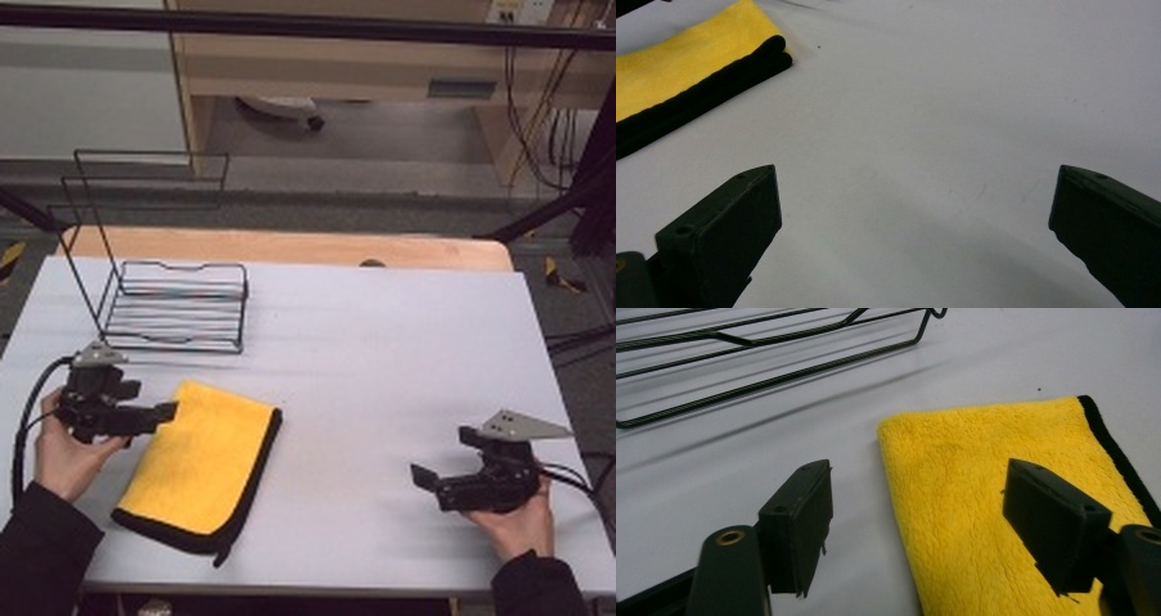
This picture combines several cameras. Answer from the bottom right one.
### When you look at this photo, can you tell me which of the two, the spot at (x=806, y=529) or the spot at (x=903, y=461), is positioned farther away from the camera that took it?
the spot at (x=903, y=461)

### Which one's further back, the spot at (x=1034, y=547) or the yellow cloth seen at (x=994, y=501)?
the yellow cloth seen at (x=994, y=501)

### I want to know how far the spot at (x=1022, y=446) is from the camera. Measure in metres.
0.180 metres

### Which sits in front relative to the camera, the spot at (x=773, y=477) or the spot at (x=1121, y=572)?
the spot at (x=1121, y=572)

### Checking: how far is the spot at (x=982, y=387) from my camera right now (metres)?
0.213 metres

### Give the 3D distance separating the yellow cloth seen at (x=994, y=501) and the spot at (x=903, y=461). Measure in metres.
0.056 metres

